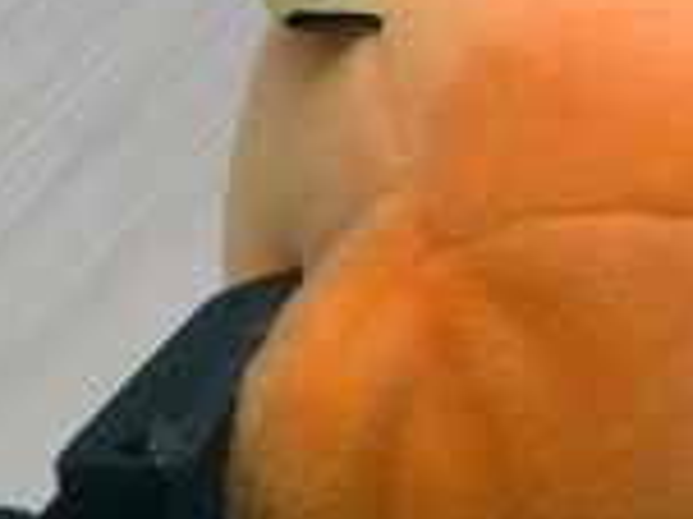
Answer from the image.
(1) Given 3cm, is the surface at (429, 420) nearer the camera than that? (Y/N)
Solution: N
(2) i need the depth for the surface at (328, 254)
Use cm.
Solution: approximately 7.8cm
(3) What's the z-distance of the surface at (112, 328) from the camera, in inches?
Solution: approximately 8.6in
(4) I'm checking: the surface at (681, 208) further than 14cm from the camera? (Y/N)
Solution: N
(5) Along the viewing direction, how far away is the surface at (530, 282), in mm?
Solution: approximately 67mm
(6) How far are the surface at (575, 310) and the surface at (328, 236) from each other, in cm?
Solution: approximately 2.2cm
